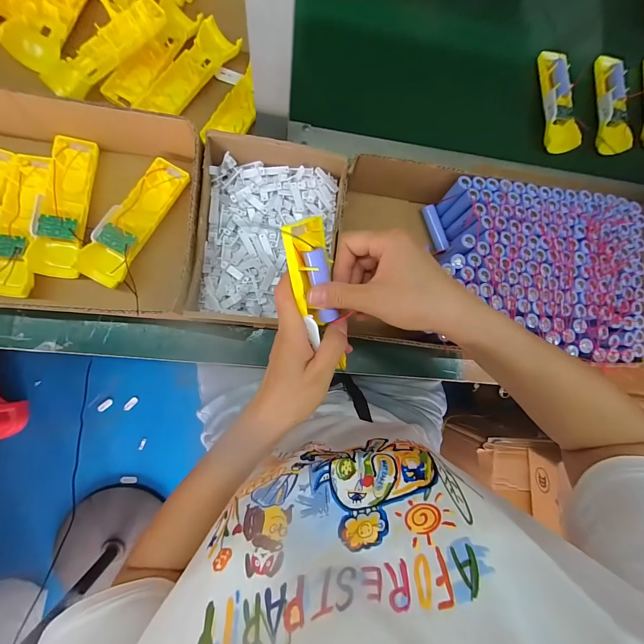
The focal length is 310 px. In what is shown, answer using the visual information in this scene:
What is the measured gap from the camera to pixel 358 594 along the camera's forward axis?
0.593ft

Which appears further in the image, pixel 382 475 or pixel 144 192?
pixel 144 192

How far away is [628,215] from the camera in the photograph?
40.8cm

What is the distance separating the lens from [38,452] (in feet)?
3.49

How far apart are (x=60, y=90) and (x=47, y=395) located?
1.05 meters

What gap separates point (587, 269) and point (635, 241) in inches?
3.38

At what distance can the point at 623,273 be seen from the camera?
0.40 meters

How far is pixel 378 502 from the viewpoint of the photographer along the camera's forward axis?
9.19 inches

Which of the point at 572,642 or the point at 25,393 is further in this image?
the point at 25,393

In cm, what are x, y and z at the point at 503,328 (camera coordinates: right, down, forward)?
(14.0, 0.5, 24.0)

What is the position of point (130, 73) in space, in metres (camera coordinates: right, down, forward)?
(-0.241, -0.312, 0.391)

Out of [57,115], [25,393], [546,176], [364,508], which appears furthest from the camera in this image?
[25,393]

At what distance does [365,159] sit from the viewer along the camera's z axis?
37.8 cm

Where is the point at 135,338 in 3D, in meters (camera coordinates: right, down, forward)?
(-0.238, 0.021, 0.396)

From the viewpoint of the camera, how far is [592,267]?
15.56 inches

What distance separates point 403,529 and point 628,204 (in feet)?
1.63

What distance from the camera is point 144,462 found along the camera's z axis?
110.5 centimetres

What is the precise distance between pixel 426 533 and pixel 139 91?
55.7cm

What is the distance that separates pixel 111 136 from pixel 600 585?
0.61 metres

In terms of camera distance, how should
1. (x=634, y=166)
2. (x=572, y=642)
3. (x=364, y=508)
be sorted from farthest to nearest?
(x=634, y=166) > (x=364, y=508) > (x=572, y=642)

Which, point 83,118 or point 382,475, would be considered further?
point 83,118

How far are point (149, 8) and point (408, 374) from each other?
56.4cm

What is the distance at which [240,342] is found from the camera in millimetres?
415
